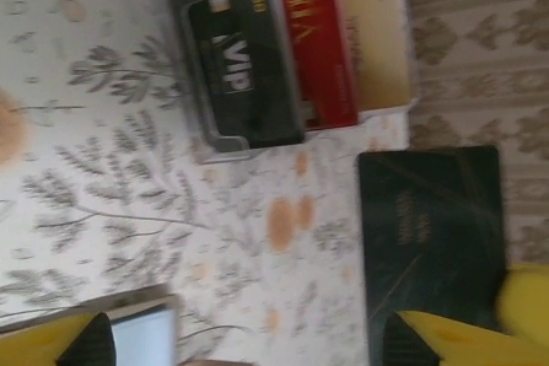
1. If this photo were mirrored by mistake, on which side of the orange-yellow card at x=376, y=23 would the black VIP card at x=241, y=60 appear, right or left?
right
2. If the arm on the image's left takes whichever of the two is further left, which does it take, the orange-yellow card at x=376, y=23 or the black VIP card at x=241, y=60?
the black VIP card
